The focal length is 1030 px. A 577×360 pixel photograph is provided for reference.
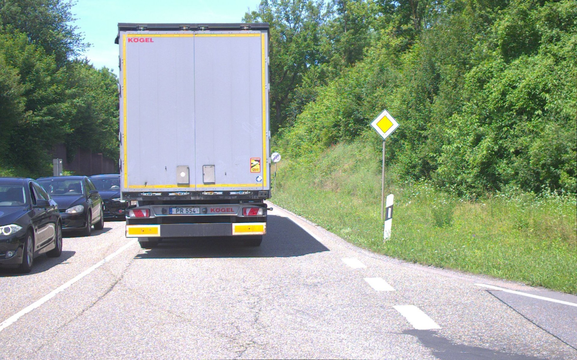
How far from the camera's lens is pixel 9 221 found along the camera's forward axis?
15289mm

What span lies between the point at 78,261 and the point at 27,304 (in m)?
5.55

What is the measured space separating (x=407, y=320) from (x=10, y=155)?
65.0 meters

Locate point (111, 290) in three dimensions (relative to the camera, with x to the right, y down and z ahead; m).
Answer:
(-2.28, 1.47, 13.39)

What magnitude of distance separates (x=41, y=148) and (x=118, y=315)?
2571 inches

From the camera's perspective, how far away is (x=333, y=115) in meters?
65.5

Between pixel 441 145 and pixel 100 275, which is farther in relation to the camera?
pixel 441 145

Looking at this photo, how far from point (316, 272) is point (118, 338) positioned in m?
6.67

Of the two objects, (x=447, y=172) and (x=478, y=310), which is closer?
(x=478, y=310)

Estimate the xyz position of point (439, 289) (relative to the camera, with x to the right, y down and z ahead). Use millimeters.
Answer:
(2012, 1472, 13524)

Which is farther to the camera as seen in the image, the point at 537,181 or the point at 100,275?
the point at 537,181

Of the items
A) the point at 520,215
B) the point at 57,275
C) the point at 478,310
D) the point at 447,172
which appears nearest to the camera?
the point at 478,310

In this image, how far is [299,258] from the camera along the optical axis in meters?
17.4

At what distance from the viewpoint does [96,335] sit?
9.69m

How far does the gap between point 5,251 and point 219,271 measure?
3.18 m

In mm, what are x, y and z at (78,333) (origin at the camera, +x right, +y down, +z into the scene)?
(-1973, 1486, 9776)

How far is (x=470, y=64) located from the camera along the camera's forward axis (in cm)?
3373

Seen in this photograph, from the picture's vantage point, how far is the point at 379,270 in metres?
16.0

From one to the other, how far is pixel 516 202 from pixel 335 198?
605 inches

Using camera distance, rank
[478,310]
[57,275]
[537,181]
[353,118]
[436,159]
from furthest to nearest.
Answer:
[353,118]
[436,159]
[537,181]
[57,275]
[478,310]

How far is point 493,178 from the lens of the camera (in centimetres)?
2919

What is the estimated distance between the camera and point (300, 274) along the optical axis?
1564cm

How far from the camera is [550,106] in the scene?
1090 inches
